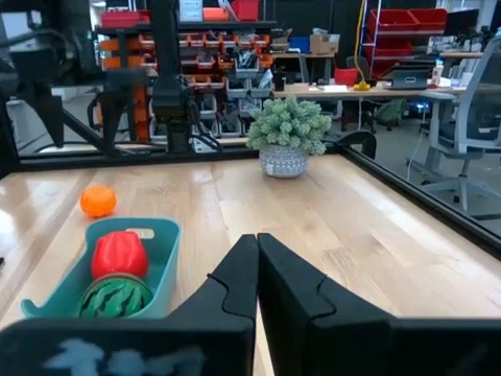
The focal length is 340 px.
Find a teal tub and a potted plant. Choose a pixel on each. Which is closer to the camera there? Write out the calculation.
Teal tub: pixel (61, 306), depth ≈ 29.4 cm
Potted plant: pixel (288, 126), depth ≈ 57.2 cm
Comparison: 29.4 < 57.2
Answer: teal tub
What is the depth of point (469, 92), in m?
1.905
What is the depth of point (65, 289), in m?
0.304
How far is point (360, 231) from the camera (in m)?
0.448
